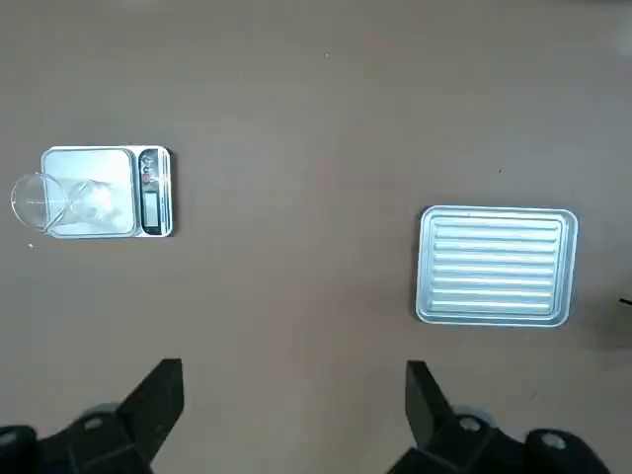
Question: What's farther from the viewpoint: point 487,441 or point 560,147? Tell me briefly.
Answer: Of the two, point 487,441 and point 560,147, the farther is point 560,147.

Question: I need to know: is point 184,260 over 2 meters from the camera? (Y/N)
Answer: N

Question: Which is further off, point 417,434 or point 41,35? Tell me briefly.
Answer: Looking at point 417,434 and point 41,35, the one further back is point 41,35.

